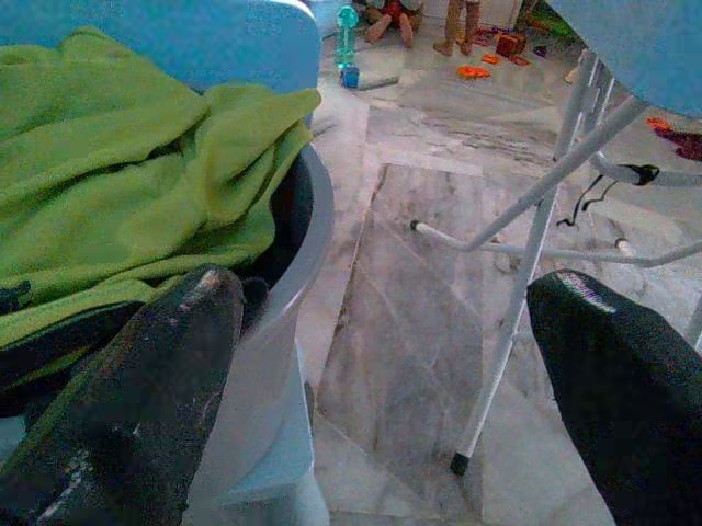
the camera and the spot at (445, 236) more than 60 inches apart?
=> no
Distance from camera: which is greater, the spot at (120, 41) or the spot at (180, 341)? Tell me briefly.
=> The spot at (120, 41) is the more distant one.
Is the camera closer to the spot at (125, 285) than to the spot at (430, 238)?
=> yes
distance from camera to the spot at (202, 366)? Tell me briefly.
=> 3.1 inches from the camera.
